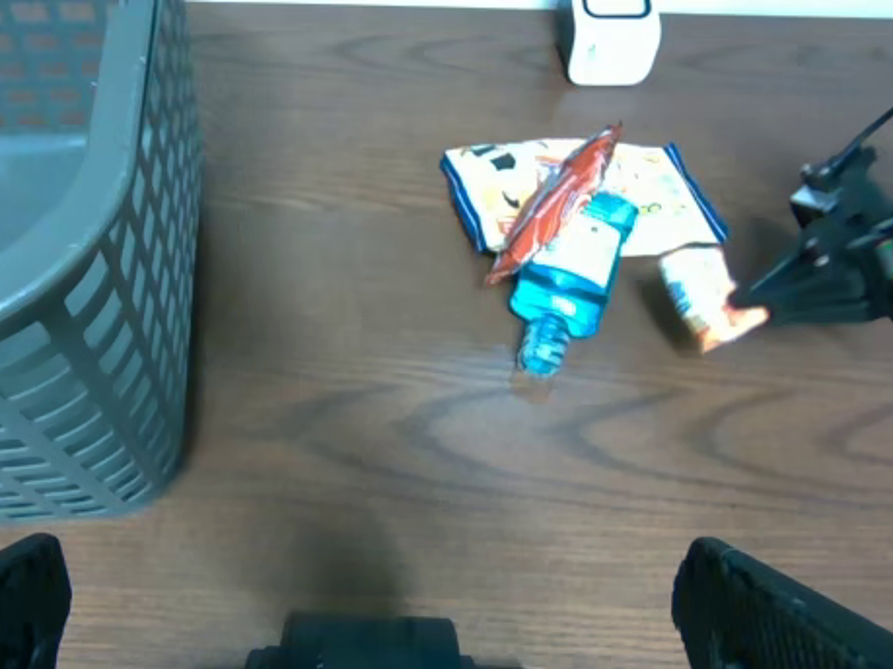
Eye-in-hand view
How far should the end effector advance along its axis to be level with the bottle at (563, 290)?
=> Roughly 14.8 in
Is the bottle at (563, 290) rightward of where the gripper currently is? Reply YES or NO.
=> YES
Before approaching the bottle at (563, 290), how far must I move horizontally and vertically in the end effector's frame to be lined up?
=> Right by 5.8 in and down by 3.8 in
